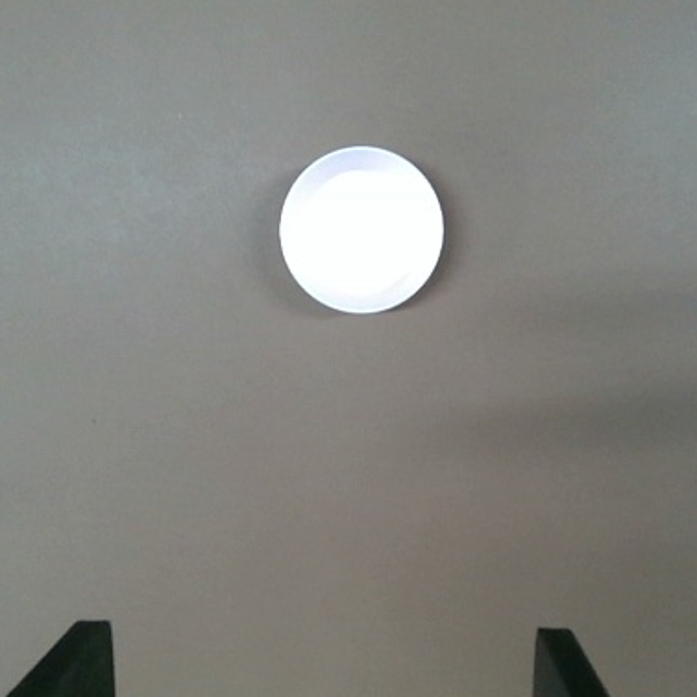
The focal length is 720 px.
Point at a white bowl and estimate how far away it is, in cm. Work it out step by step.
Position in the image: (361, 213)
Endpoints: (317, 297), (407, 161)
Size in pixels = √((407 - 317)² + (297 - 161)²) = 163 px
Physical size ≈ 12.4 cm
Distance = focal length · physical size / size in pixels = 720 · 12.4 / 163 = 54.8 cm
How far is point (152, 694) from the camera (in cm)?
65.1
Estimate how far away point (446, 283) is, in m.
0.572
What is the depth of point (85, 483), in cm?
61.2
